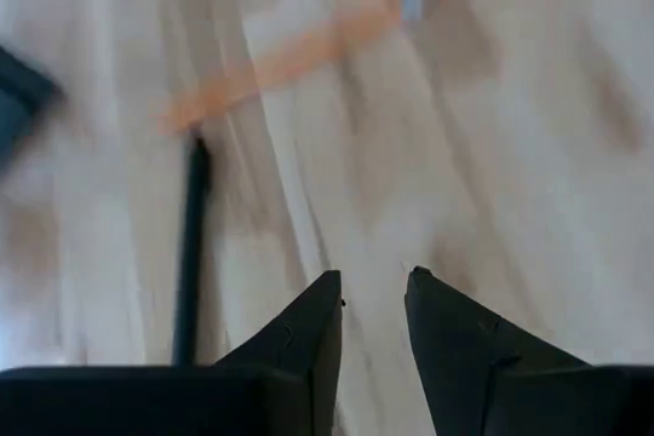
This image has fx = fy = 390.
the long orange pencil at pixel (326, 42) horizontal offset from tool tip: Left by 0.02 m
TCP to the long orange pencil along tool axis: 0.15 m
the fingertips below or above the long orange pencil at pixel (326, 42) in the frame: Below
